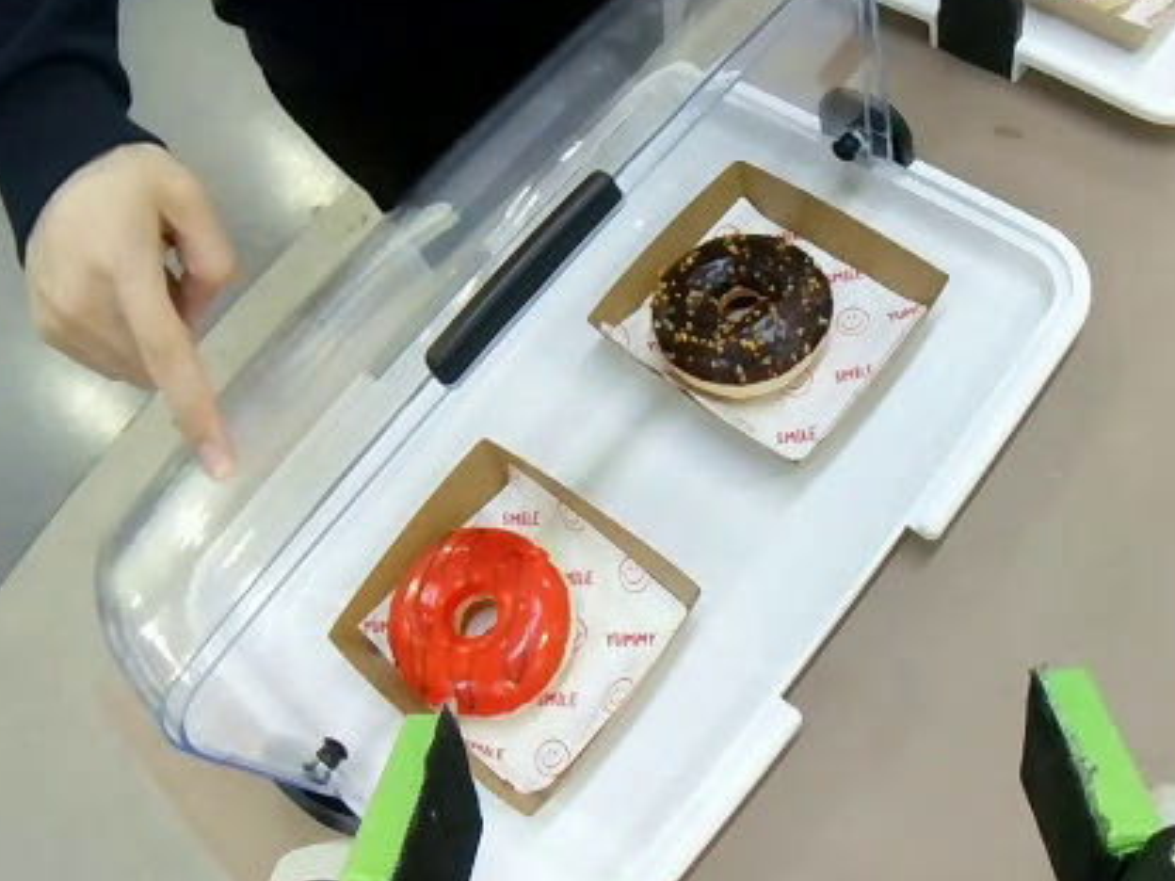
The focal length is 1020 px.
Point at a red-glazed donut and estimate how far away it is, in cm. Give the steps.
Pixel: (492, 670)
Edge pixels: (481, 529), (481, 715)
Size in pixels = 715 − 529 = 186 px
Real size ≈ 8.9 cm
Distance = focal length × real size / size in pixels = 1020 × 8.9 / 186 = 48.8 cm
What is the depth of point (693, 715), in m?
0.456
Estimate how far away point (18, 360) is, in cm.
186.2
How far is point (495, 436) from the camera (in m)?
0.536
